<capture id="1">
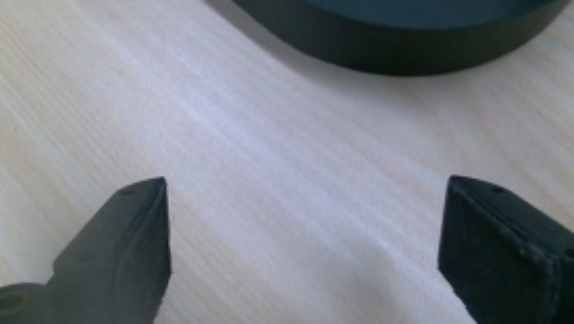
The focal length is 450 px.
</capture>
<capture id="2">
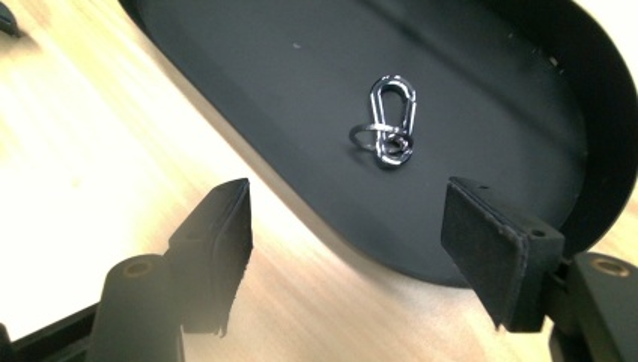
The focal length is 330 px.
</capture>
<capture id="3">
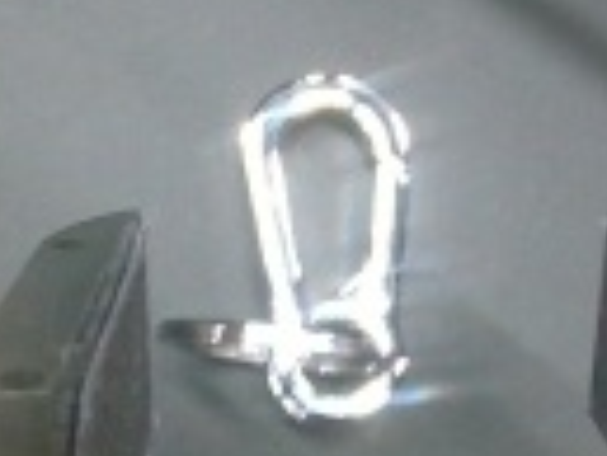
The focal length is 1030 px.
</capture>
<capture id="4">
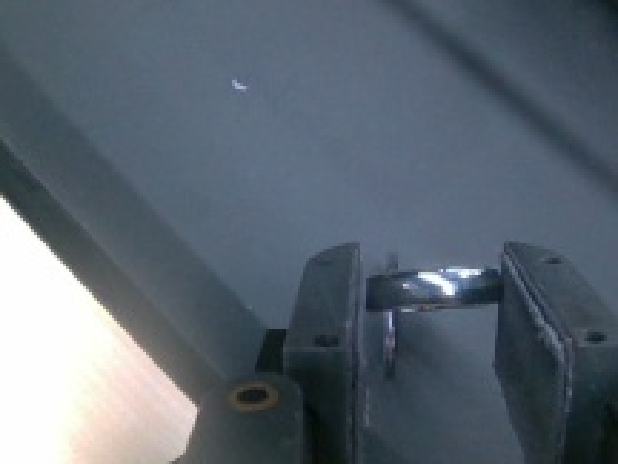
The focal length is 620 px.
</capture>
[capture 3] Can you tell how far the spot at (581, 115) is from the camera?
15.1 centimeters
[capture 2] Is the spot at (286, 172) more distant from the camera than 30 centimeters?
no
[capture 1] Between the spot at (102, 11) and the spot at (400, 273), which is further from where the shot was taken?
the spot at (102, 11)
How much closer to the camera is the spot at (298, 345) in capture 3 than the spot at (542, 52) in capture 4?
2.5 centimeters
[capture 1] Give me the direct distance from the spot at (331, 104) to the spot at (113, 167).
8.1 centimeters
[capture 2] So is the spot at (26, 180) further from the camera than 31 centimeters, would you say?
no
